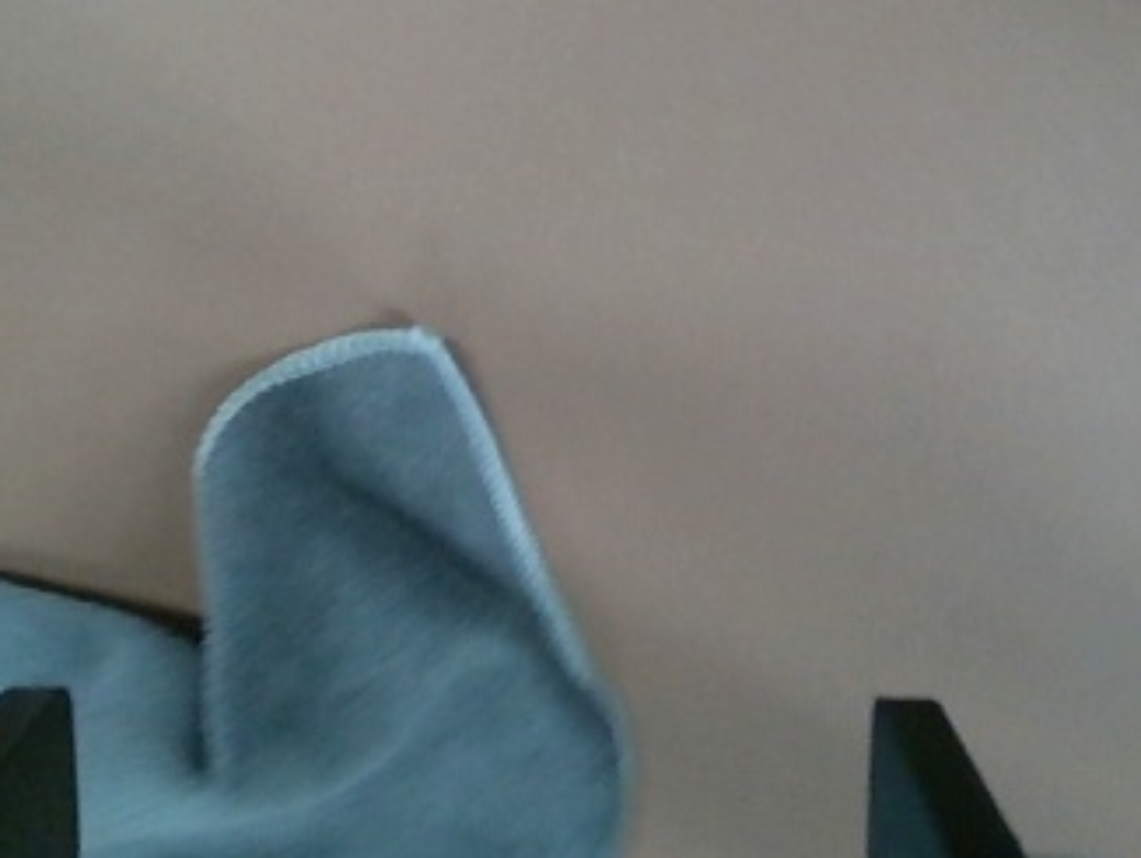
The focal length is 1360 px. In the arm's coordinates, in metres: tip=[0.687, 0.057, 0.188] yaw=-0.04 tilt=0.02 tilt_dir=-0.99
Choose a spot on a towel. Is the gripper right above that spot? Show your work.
Towel: pixel (351, 782)
Going straight down, the gripper lands at: (516, 364)
Offset right in the picture ≈ -0.045 m
Offset up in the picture ≈ -0.108 m
Picture right, in the arm's axes = (cos(yaw), sin(yaw)) = (cos(-0.04), sin(-0.04)) = (0.999, -0.040)
Picture up, in the arm's axes = (-sin(yaw), cos(yaw)) = (0.040, 0.999)
Move = offset right · picture right + offset up · picture up = -0.045 · (0.999, -0.040) + (-0.108) · (0.040, 0.999) = (-0.049, -0.106) m
Target = tip + move = (0.687, 0.057) + (-0.049, -0.106) = (0.638, -0.049) m
Length of the move = √((-0.049)² + (-0.106)²) = 0.117 m
Lined up (within 0.02 m)? 0.117 ≥ 0.02, so no
